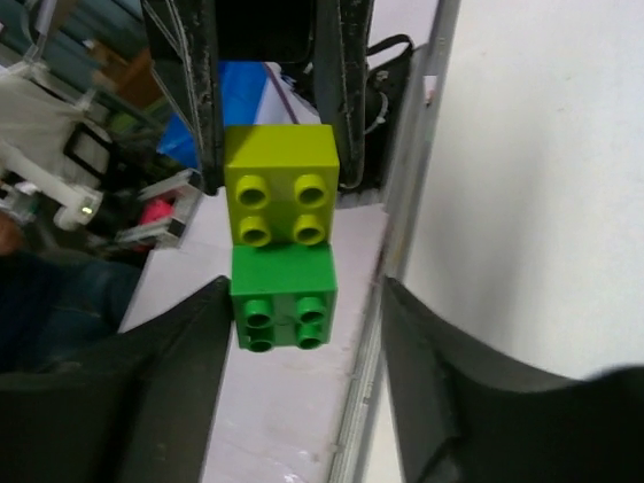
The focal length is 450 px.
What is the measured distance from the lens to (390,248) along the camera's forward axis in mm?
464

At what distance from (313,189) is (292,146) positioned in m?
0.01

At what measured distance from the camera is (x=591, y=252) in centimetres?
32.0

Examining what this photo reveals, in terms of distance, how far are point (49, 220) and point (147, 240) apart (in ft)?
5.21

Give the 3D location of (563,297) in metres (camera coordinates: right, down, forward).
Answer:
(0.174, 0.041, 0.321)

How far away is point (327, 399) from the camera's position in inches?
16.88

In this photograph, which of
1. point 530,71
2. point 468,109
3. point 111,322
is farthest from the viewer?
point 111,322

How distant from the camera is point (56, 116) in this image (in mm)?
2016

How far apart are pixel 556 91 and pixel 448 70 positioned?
0.502 feet

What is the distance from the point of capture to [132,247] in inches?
40.02

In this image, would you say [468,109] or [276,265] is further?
[468,109]

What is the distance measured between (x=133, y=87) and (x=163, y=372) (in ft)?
14.56

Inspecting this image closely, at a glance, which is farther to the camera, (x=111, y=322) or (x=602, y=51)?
(x=111, y=322)

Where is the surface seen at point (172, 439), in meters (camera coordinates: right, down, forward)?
(-0.031, 0.041, 0.093)

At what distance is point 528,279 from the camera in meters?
0.34

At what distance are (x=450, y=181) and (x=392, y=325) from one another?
34.2 cm

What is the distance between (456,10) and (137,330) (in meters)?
0.60

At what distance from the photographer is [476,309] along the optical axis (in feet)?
1.20

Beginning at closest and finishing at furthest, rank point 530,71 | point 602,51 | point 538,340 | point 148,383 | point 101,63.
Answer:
point 148,383 < point 538,340 < point 602,51 < point 530,71 < point 101,63

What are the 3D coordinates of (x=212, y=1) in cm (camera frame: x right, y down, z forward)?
(-2.9, -6.4, 11.9)

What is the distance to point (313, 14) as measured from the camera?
0.555ft

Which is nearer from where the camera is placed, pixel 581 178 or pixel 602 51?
pixel 581 178

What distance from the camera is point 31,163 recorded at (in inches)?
41.65
